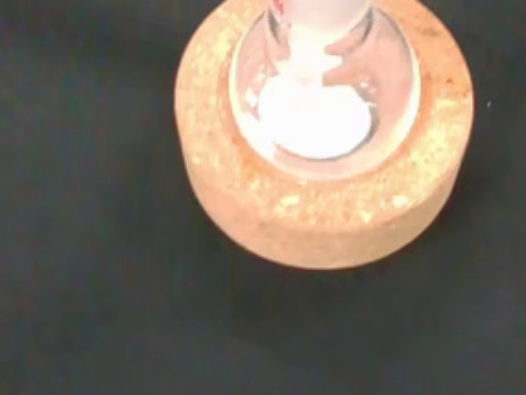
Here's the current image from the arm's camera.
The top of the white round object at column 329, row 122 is 1.7 in above the table.
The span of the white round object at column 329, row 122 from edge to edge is 0.7 in.
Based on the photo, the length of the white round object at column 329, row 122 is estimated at 1.1 in.
